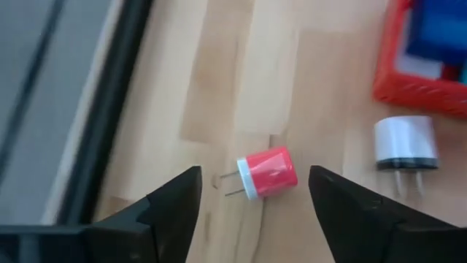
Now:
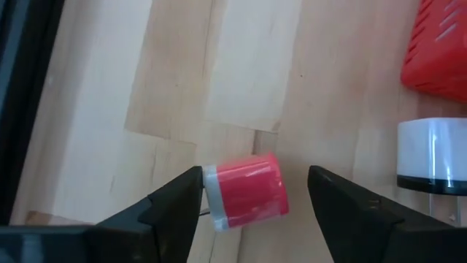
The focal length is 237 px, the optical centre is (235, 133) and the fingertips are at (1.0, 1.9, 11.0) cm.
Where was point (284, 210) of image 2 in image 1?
[294, 182]
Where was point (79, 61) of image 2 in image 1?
[147, 97]
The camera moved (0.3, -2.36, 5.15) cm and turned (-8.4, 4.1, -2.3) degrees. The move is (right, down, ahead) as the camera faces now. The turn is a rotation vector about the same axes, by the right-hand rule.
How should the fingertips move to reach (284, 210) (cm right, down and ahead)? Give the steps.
In image 1: (294, 182)
Lens distortion: small
Corrected for the turn = (294, 182) rotated by (8.4, -4.1, 2.3) degrees = (274, 148)
Disparity in y = 148 - 210 = -62 px
Pixels from centre = 148 - 133 = 15 px
Depth = (focal length * move down - pixels from centre * move ahead) / disparity = (237 * (-2.36) - 15 * 5.15) / (-62) = (-559.32 - 77.25) / (-62) = -636.57 / (-62) = 10.3 cm
Right of the camera = (x - centre x) * depth / focal length = (284 - 235) * 10.3 / 237 = 2.1 cm
Down from the camera = (y - centre y) * depth / focal length = (210 - 133) * 10.3 / 237 = 3.3 cm
Offset = (right, down, depth) - fingertips = (2.1, 3.3, 10.3) - (1.0, 1.9, 11.0) = (1.1, 1.4, -0.7) cm
Between the fingers? maybe
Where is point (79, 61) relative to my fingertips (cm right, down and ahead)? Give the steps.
In image 1: (147, 97)
Lens distortion: small
Corrected for the turn = (147, 97) rotated by (8.4, -4.1, 2.3) degrees = (126, 55)
Disparity in x = 126 - 79 = 47 px
Pixels from centre = 126 - 235 = -109 px
Depth = (focal length * move right - pixels from centre * move ahead) / disparity = (237 * 0.3 - (-109) * 5.15) / 47 = (71.1 - (-561.35)) / 47 = 632.45 / 47 = 13.5 cm
Right of the camera = (x - centre x) * depth / focal length = (79 - 235) * 13.5 / 237 = -8.9 cm
Down from the camera = (y - centre y) * depth / focal length = (61 - 133) * 13.5 / 237 = -4.1 cm
Offset = (right, down, depth) - fingertips = (-8.9, -4.1, 13.5) - (1.0, 1.9, 11.0) = (-9.9, -6.0, 2.5) cm
Between the fingers? no
